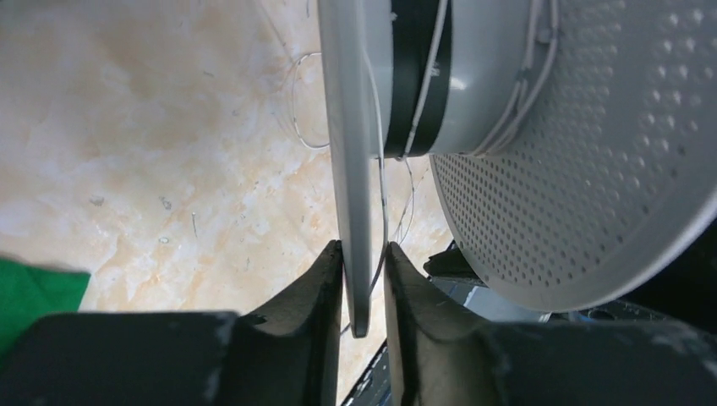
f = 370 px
In this image, the depth of the point at (410, 271) is roughly 10.8 centimetres.
The scene depth at the point at (86, 185) is 20.9 centimetres.
The depth gap between the point at (555, 121) and the farther point at (306, 222) is 22.9 centimetres.
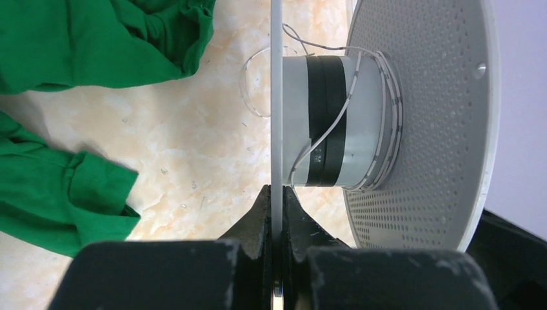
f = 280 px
In this image, the depth of the point at (23, 244) is roughly 22.9 centimetres.
The scene depth at the point at (311, 37) is 37.2 centimetres.
The depth gap between the point at (324, 92) and the farther point at (364, 53) is 3.8 centimetres.
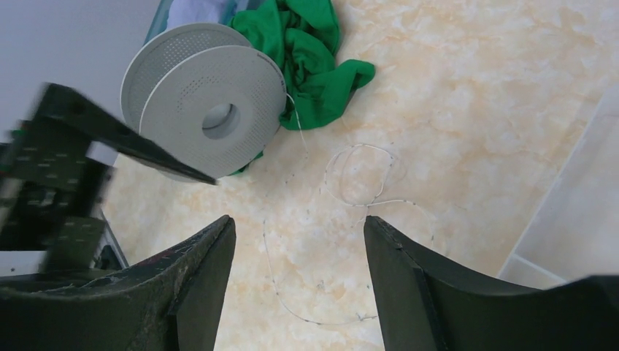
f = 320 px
In this image, the depth of the point at (228, 55) is roughly 34.4 centimetres.
The scene depth at the point at (161, 296) is 7.3 centimetres.
The depth gap between the point at (186, 226) and the farther point at (10, 115) is 9.4 centimetres.
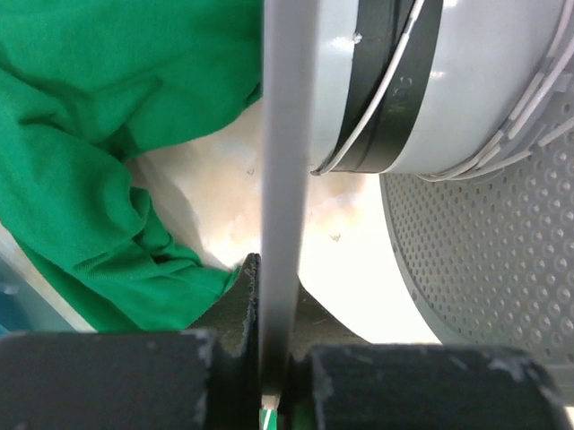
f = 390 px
In this image, the depth of the point at (165, 205) is roughly 22.3 centimetres.
The scene depth at the point at (132, 248) is 18.4 centimetres.
The depth gap between the point at (250, 304) and the farther point at (164, 51) is 7.3 centimetres.
